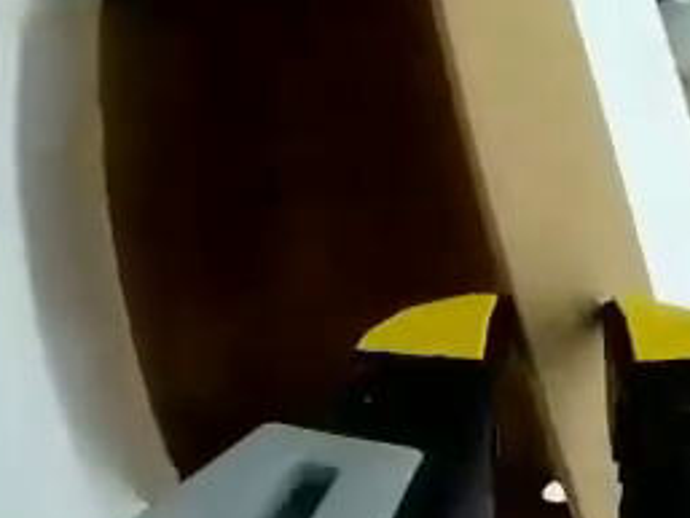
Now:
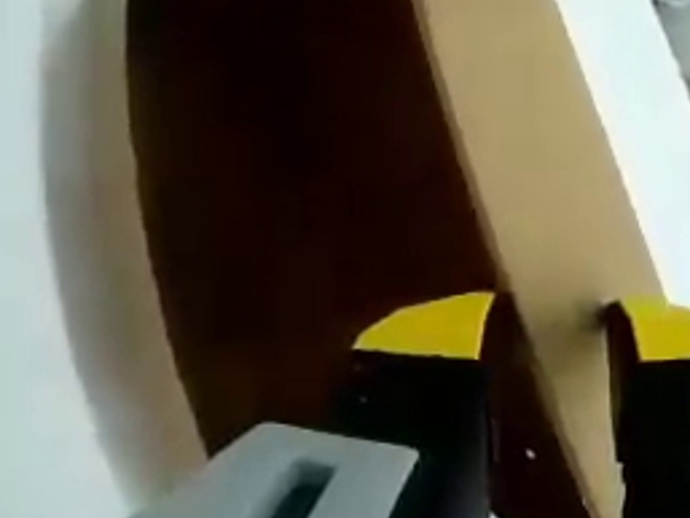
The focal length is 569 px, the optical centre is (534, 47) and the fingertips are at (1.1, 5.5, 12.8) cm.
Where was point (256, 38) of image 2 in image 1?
[240, 2]
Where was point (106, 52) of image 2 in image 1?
[83, 12]
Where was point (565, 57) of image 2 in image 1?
[574, 47]
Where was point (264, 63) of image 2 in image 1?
[247, 27]
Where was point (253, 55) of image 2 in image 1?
[236, 18]
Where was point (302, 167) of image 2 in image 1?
[279, 138]
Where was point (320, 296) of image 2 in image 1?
[297, 280]
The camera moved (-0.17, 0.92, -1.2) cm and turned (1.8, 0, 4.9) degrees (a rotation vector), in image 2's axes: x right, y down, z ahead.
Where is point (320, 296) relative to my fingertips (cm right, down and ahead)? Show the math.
In image 1: (297, 280)
Lens distortion: too large to triangulate
Depth by eye ≈ 26.9 cm
Right of the camera ≈ -11.5 cm
Down from the camera ≈ 13.4 cm
Offset = (right, down, depth) − fingertips = (-11.5, 13.4, 26.9) − (1.1, 5.5, 12.8) = (-12.6, 7.9, 14.1) cm
Between the fingers? no
